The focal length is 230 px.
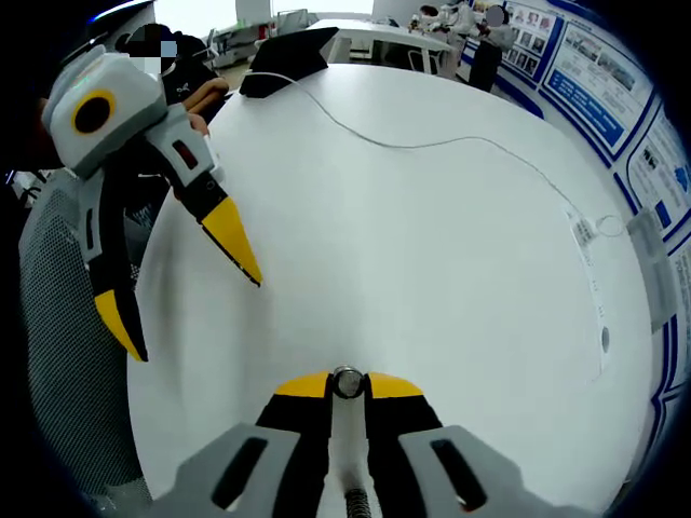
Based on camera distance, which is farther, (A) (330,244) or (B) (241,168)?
(B) (241,168)

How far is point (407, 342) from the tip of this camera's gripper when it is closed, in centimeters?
5.0

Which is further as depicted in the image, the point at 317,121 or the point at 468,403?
the point at 317,121

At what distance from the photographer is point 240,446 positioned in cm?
4.3

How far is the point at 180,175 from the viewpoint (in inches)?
3.54

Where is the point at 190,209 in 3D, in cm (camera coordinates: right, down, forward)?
(-8.3, -2.9, 9.5)

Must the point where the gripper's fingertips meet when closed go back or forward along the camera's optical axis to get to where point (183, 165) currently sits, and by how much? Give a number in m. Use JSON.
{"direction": "back", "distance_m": 0.035}

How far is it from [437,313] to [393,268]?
0.051 meters

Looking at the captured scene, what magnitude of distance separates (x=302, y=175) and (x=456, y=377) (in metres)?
0.233

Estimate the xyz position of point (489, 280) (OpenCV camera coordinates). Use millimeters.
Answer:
(130, 13, 182)

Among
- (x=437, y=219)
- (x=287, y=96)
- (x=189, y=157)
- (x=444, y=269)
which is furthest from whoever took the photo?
(x=287, y=96)

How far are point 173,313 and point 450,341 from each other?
9.16 inches

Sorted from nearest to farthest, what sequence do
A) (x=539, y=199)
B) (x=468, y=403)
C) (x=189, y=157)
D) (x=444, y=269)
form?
(x=189, y=157)
(x=468, y=403)
(x=444, y=269)
(x=539, y=199)

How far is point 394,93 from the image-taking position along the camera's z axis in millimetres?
331

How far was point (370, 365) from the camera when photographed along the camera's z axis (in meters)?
0.149

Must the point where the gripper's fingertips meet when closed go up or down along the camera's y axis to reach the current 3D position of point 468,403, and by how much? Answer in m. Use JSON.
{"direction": "down", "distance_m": 0.046}

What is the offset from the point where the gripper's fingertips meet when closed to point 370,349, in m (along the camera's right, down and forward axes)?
(0.011, -0.003, 0.028)

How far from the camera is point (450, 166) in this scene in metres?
0.242

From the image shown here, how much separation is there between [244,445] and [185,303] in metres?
0.159

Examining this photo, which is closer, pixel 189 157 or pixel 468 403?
pixel 189 157

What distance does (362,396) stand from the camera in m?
0.139

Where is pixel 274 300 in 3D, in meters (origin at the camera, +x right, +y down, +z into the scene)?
(-0.056, 0.026, 0.164)

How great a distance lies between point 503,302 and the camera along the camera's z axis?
0.173 meters

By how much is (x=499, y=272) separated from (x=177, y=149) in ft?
0.894

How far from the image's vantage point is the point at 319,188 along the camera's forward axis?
212mm

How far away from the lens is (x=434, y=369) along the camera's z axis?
149 mm

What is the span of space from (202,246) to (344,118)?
0.250m
